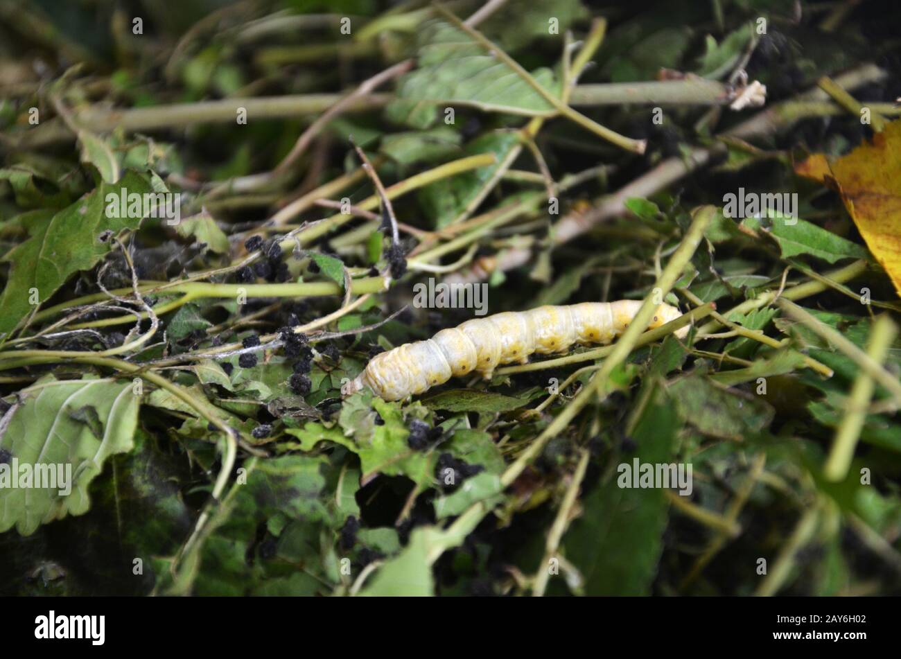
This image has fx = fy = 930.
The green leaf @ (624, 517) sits 14.9 centimetres from the camera.
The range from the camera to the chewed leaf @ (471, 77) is 22.8 centimetres.
